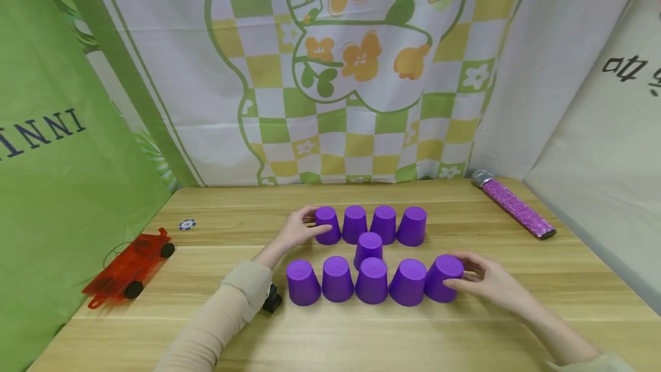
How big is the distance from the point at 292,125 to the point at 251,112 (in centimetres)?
10.3

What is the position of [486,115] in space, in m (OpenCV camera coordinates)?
(0.390, -0.191, 0.609)

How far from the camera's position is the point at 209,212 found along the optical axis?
677 millimetres

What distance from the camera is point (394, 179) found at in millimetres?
712

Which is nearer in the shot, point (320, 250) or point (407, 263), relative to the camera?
point (407, 263)

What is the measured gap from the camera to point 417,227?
517 mm

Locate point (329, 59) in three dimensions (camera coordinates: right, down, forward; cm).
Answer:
(0.6, -27.0, 48.1)

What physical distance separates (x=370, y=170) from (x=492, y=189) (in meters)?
0.310

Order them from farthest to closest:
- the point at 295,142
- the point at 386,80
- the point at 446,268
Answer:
the point at 295,142 → the point at 386,80 → the point at 446,268

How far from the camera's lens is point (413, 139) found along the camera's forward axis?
65.9cm

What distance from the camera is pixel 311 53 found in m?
0.481

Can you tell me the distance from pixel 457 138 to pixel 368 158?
0.760 feet

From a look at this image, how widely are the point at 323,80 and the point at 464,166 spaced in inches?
18.47

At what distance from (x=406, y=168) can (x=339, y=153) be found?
8.20 inches

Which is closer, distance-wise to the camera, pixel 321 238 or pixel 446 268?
pixel 446 268

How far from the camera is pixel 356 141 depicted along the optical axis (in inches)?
24.39

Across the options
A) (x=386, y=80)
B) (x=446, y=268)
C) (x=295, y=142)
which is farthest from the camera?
(x=295, y=142)

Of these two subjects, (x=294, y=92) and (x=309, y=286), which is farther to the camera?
(x=294, y=92)

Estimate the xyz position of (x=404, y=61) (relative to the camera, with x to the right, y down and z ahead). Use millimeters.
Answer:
(151, -267, 483)

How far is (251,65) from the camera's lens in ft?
1.788

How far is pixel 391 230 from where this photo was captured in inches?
21.02

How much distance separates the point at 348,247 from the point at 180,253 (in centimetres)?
38.1

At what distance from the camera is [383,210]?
0.521m
